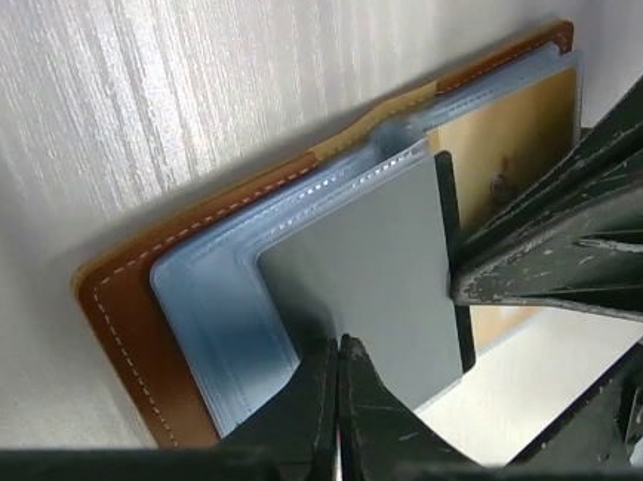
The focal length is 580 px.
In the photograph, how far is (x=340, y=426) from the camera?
9.4cm

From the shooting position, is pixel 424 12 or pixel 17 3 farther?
pixel 424 12

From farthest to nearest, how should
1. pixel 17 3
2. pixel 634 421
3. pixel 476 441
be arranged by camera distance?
pixel 634 421 → pixel 476 441 → pixel 17 3

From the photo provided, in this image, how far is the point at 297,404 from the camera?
96mm

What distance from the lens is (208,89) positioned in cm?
11.5

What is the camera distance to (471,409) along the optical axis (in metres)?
0.23

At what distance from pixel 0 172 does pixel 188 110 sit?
3.5 cm

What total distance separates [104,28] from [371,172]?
6.4 cm

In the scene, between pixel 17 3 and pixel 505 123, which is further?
pixel 505 123

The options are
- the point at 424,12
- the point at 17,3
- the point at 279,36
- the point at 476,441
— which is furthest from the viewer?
the point at 476,441

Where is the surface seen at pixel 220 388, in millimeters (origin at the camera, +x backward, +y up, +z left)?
(-129, -33, 23)

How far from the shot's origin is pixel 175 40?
4.26 inches

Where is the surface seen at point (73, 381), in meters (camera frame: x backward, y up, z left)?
(-0.117, -0.029, 0.051)

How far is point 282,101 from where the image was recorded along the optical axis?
4.99 inches

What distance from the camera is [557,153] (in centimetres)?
18.0

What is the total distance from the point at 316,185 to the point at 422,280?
0.05 metres

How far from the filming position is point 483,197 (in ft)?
0.54

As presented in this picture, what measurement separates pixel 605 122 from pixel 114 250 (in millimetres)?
126

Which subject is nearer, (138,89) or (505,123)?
(138,89)

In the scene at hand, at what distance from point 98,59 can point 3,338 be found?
53 millimetres

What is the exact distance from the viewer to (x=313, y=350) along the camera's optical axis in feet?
0.43

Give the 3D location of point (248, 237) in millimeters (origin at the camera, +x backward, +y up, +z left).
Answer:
(-121, 0, 15)
